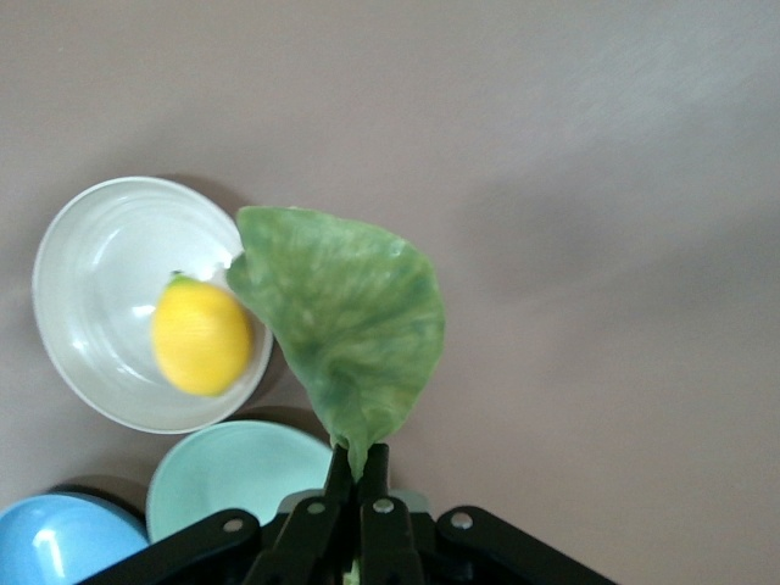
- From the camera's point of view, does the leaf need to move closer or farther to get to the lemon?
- Farther.
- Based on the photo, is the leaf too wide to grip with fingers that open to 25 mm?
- Yes.
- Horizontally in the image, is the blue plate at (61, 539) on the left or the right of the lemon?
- Left.
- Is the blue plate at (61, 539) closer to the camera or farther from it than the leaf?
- Farther.
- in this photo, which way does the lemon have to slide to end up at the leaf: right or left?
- Right.
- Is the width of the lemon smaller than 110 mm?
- Yes.
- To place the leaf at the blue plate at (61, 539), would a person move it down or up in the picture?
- Down.
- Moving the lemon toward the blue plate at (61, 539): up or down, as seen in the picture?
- Down.
